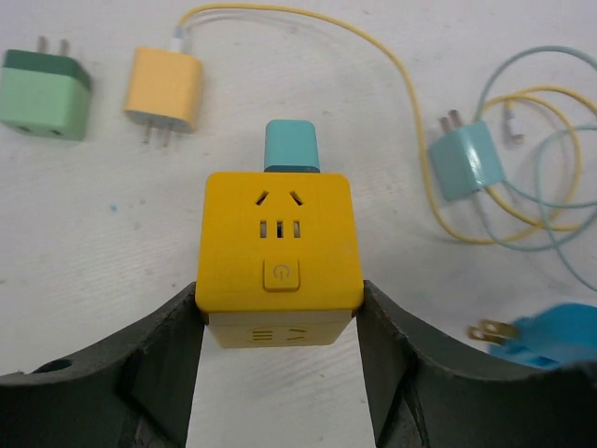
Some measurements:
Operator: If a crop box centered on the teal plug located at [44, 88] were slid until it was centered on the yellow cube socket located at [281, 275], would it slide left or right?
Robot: right
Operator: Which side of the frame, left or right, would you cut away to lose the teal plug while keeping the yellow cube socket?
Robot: left
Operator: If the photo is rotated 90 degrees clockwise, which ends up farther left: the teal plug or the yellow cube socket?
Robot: the yellow cube socket
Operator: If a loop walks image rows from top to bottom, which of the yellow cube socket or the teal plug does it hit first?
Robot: the teal plug
